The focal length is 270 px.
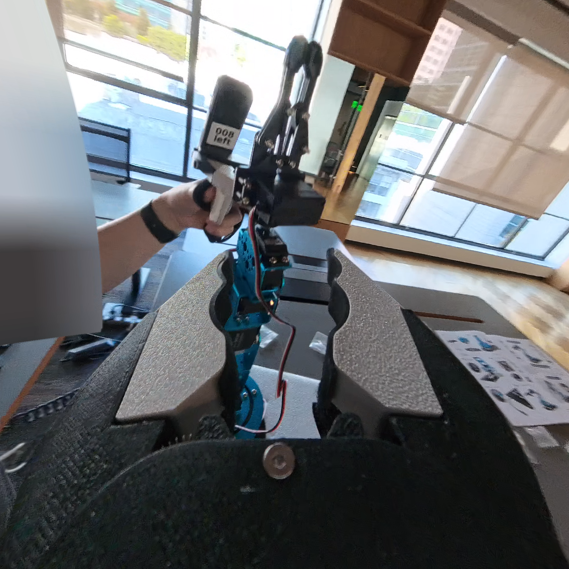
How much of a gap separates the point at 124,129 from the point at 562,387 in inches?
114.44

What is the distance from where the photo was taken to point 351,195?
3238 millimetres

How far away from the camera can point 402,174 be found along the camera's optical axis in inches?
153.12

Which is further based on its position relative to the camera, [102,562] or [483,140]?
[483,140]

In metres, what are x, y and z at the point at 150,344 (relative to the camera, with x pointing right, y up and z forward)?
(-0.040, -0.018, 0.080)

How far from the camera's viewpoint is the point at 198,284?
0.106 metres

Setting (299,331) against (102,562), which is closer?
(102,562)

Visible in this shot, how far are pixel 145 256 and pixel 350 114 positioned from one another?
9.946 ft

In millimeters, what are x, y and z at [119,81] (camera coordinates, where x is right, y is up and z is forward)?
(-1744, 2151, 2740)

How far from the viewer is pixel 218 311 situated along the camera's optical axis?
3.87 inches

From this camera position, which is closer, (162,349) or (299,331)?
(162,349)

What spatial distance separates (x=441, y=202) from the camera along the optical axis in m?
4.261

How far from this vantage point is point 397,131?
3480 mm

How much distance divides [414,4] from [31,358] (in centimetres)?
392.2

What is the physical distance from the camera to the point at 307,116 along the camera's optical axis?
163 millimetres

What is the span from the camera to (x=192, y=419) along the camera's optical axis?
66 mm

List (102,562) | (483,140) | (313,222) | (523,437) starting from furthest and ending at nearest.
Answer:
(483,140)
(523,437)
(313,222)
(102,562)

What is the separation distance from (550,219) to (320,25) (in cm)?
521.9

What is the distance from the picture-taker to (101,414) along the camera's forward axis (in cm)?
6.3

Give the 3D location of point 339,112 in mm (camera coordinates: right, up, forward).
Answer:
(562, 1771, 2688)

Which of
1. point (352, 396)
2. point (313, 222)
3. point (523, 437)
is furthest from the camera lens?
point (523, 437)

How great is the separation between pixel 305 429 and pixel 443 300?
0.804m

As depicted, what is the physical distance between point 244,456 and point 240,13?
373.0 centimetres
